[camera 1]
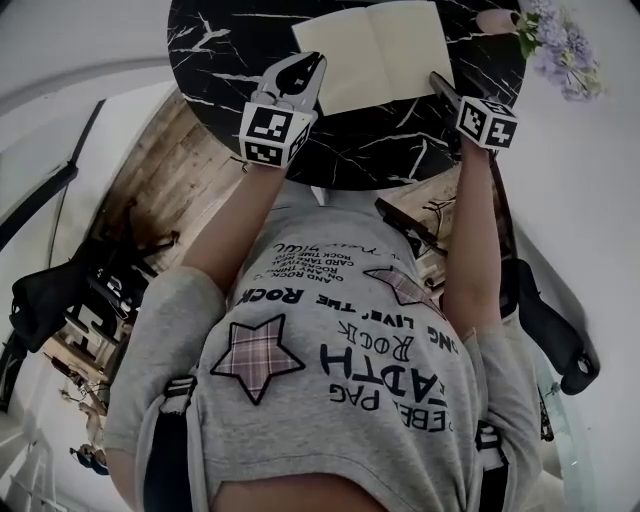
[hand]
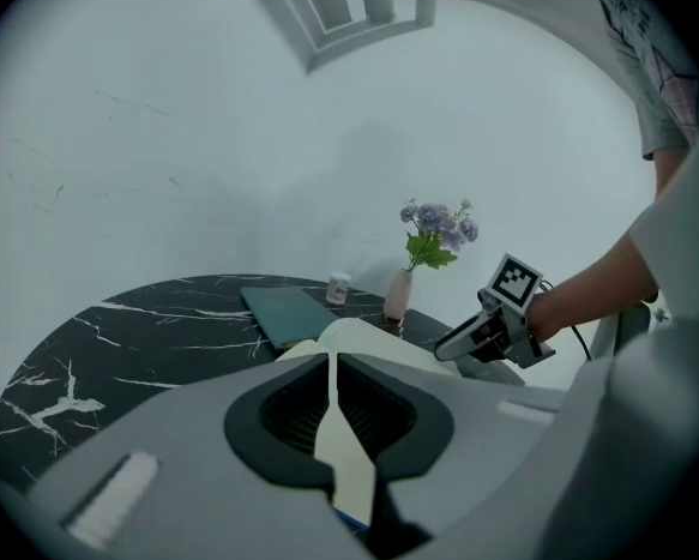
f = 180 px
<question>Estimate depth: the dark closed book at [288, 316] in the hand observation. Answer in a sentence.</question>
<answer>The depth of the dark closed book at [288, 316] in the hand observation is 0.320 metres.</answer>
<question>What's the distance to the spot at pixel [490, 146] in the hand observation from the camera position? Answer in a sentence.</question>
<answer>The picture puts the spot at pixel [490, 146] in the hand observation at a depth of 0.440 metres.</answer>
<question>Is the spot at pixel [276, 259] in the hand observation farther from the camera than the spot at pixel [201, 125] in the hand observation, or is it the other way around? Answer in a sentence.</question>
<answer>Depth comparison of the spot at pixel [276, 259] in the hand observation and the spot at pixel [201, 125] in the hand observation: the farther is the spot at pixel [276, 259] in the hand observation.</answer>
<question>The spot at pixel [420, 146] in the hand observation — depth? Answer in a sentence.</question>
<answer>The range from the camera to the spot at pixel [420, 146] in the hand observation is 0.496 metres.</answer>
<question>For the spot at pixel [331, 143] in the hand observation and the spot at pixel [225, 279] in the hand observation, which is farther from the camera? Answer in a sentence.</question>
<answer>For the spot at pixel [331, 143] in the hand observation versus the spot at pixel [225, 279] in the hand observation, the deeper object is the spot at pixel [331, 143] in the hand observation.</answer>
